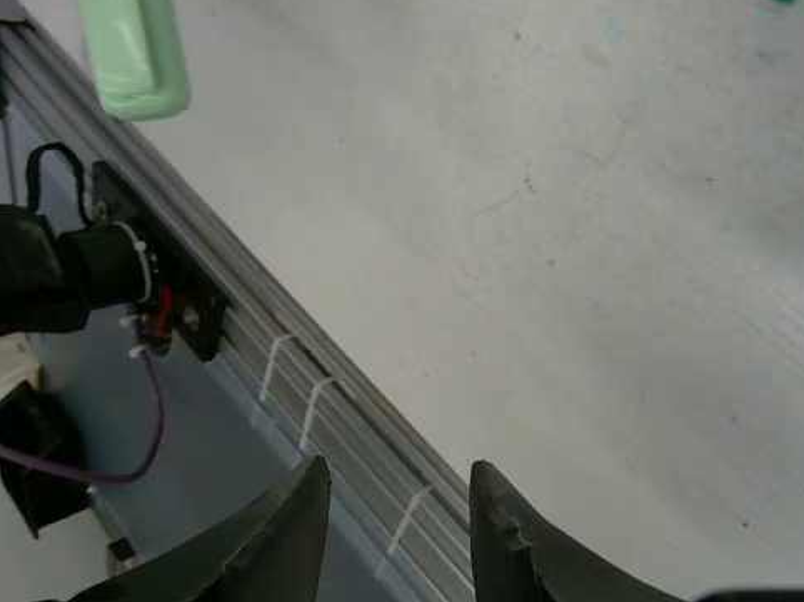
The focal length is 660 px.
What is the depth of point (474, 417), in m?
0.339
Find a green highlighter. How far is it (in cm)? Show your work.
Position in the image: (130, 24)
Edges: (90, 59), (180, 42)
Apparent span = √((180 - 90)² + (59 - 42)²) = 92 px
Actual span ≈ 2.2 cm
Depth = focal length × actual span / apparent span = 660 × 2.2 / 92 = 15.8 cm
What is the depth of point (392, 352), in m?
0.367
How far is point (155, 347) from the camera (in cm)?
58.6
